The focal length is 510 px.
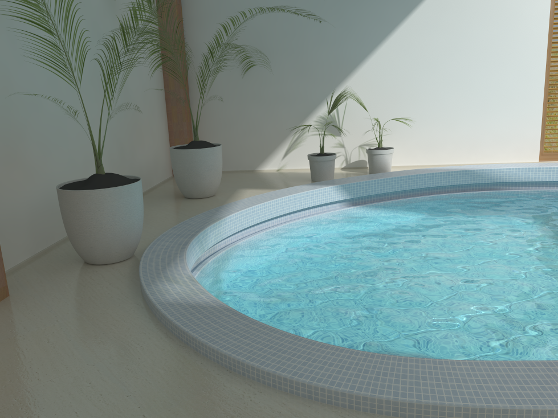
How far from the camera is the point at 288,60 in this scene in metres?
7.79

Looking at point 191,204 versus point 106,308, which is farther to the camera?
point 191,204

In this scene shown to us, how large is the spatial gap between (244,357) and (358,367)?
0.54 meters

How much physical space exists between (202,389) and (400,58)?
6509 mm

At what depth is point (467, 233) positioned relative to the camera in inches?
210

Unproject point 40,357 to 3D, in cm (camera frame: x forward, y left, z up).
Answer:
(268, 127, -79)

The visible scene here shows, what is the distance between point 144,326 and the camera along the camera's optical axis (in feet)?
9.78

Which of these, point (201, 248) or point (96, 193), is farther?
point (201, 248)

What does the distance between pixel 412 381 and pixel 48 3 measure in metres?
4.50

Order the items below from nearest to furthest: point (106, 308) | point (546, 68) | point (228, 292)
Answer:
point (106, 308) → point (228, 292) → point (546, 68)

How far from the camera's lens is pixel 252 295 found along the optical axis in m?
3.98

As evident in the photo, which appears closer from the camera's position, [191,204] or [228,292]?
[228,292]

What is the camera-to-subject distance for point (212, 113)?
26.6 ft

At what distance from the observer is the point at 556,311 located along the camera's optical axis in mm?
3477

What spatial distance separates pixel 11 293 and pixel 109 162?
99.1 inches

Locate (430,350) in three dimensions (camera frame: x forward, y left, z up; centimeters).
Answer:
(306, -91, -86)

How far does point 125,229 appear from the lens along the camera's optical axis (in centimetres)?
400

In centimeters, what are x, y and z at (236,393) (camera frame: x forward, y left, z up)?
(228, 19, -83)

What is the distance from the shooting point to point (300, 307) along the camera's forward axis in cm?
374

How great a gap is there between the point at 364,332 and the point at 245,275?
1.41 meters

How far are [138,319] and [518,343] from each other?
91.5 inches

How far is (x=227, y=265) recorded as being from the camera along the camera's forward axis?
470 centimetres

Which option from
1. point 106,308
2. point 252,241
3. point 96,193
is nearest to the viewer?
point 106,308
